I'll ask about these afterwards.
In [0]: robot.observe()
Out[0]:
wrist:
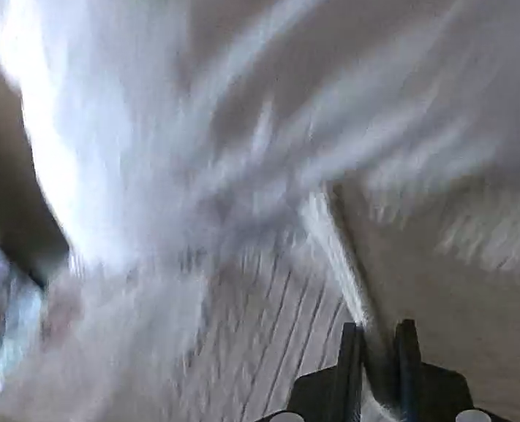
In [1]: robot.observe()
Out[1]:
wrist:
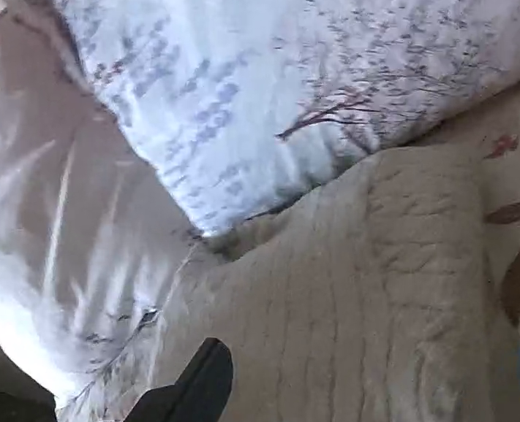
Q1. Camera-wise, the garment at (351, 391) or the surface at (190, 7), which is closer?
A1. garment at (351, 391)

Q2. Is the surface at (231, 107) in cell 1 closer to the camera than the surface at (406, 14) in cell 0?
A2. no

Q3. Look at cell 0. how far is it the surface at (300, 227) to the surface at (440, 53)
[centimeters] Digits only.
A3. 14.5

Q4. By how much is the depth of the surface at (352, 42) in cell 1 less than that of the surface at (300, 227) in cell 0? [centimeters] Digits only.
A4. 7.7

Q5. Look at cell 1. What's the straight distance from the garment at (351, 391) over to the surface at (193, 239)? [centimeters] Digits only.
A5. 27.6

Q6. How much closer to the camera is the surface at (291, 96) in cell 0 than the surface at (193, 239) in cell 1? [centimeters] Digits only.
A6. 18.2

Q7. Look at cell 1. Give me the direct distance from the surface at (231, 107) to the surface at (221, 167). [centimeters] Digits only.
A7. 4.8

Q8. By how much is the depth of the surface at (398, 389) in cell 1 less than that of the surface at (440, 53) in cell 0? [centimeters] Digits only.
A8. 4.9

